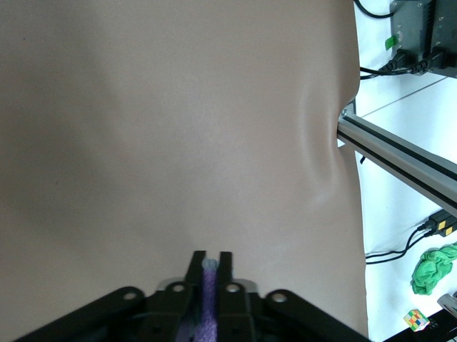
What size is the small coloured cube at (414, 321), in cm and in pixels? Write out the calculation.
Real size ≈ 6.2 cm
Edges: (409, 327), (422, 314)
Size in the image = √((422 - 409)² + (327 - 314)²) = 18 px
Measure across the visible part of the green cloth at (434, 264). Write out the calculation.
Real size ≈ 17.5 cm
Edges: (420, 294), (445, 244)
Size in the image = √((445 - 420)² + (294 - 244)²) = 56 px
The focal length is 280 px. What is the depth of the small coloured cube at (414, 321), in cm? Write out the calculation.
Depth = focal length × real size / size in the image = 280 × 6.2 / 18 = 96.4 cm
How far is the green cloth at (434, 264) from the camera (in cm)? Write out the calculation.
Depth = focal length × real size / size in the image = 280 × 17.5 / 56 = 87.5 cm
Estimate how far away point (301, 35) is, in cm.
40.7
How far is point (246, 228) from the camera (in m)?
0.570
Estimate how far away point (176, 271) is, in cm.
57.1
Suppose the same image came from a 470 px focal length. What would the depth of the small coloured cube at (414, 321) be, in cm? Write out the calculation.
Depth = focal length × real size / size in the image = 470 × 6.2 / 18 = 161.9 cm
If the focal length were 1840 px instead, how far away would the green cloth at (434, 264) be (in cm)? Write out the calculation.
Depth = focal length × real size / size in the image = 1840 × 17.5 / 56 = 575.0 cm
